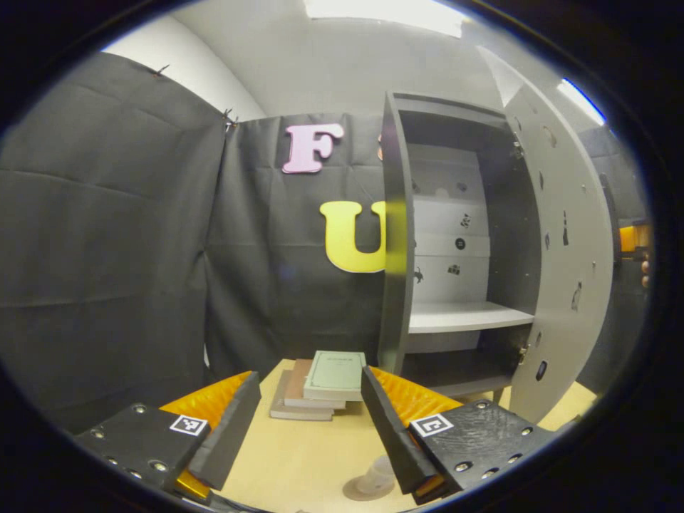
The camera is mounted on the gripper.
the depth at the spot at column 246, row 138?
A) 1.037 m
B) 2.702 m
C) 1.674 m
A
Along the viewing direction, how far away is the spot at column 415, row 416?
A) 0.082 m
B) 0.156 m
A
Tell me the distance between the spot at column 285, row 331 and the spot at column 291, row 283.
A) 0.259 m
B) 0.124 m
A
Say whether the spot at column 365, row 94 sits closer to the lens than the spot at column 172, row 391 does.
A) No
B) Yes
A
How far is the spot at column 285, row 331 from me, looking through this camera?
A) 0.965 m
B) 0.546 m
A
Estimate the true distance between the spot at column 172, row 391 and the spot at column 415, row 416.
A) 1.044 m
B) 0.497 m
A
